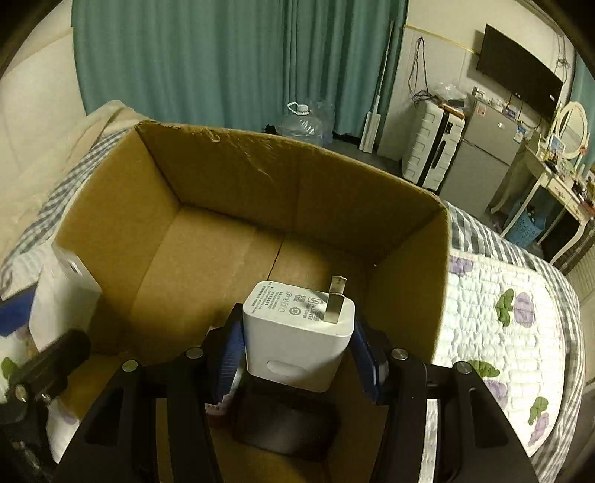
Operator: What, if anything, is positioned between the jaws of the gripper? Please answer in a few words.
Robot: A white plug adapter.
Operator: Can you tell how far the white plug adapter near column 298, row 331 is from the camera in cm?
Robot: 9.0 cm
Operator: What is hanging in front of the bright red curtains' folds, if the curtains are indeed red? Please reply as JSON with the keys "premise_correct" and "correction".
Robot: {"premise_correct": false, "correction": "The curtains are teal green, not bright red."}
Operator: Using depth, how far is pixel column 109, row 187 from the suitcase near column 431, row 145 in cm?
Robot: 153.0 cm
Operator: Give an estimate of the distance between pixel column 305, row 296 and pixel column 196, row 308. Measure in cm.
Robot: 12.2 cm
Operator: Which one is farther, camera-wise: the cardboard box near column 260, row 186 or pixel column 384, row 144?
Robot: Pixel column 384, row 144
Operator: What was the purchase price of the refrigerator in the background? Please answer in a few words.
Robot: The photo cannot show that.
